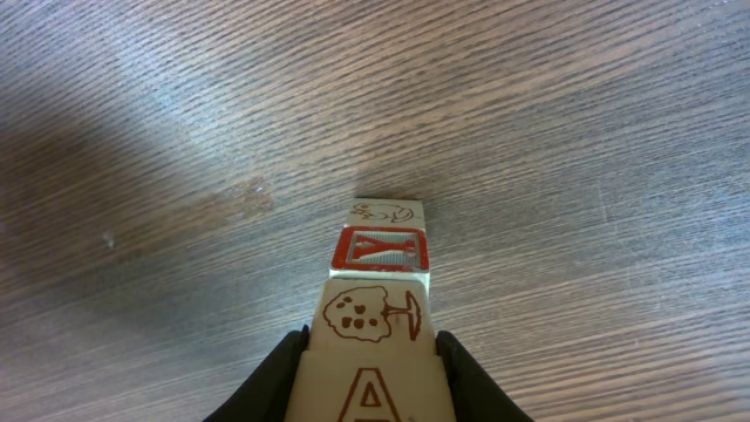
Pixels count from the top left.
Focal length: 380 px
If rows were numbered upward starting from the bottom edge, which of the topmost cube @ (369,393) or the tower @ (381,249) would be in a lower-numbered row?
the topmost cube
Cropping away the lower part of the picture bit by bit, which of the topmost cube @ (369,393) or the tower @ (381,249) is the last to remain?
the tower
